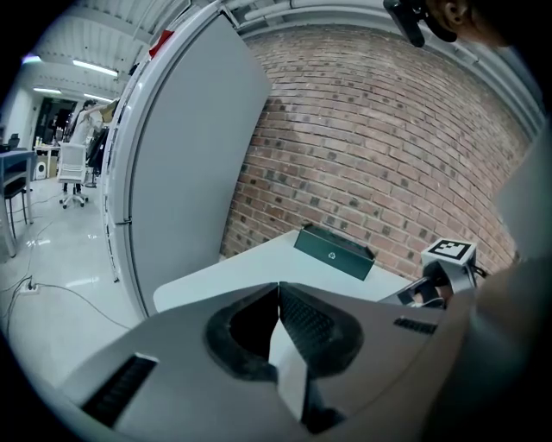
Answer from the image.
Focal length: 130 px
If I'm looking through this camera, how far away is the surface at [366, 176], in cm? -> That's 50.6 cm.
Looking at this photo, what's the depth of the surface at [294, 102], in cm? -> 58.6 cm or so.
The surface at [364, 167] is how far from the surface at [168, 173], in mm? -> About 787 mm apart.
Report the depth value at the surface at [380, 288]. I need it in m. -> It's 0.314 m away.
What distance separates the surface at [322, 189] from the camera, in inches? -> That's 23.3 in.
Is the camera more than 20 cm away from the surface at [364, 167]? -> yes
